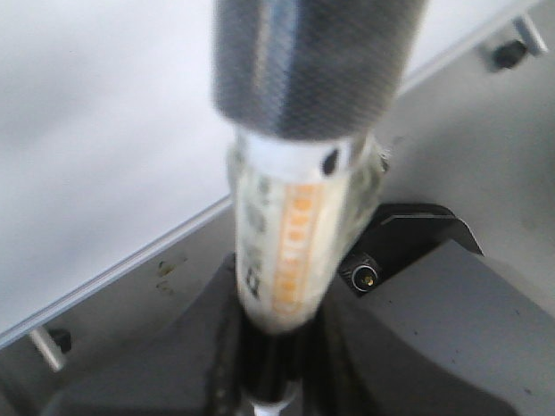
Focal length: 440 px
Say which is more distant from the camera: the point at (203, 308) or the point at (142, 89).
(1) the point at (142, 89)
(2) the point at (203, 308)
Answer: (1)
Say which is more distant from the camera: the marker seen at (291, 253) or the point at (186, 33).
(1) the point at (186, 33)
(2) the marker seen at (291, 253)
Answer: (1)
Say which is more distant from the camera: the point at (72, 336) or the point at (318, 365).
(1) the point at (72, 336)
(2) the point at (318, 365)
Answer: (1)
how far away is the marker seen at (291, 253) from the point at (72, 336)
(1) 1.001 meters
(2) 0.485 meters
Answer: (1)
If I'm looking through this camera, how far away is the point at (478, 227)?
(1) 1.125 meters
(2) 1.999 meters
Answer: (1)
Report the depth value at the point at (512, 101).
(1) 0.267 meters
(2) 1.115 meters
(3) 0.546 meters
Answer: (2)
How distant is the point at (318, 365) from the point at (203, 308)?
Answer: 0.025 meters
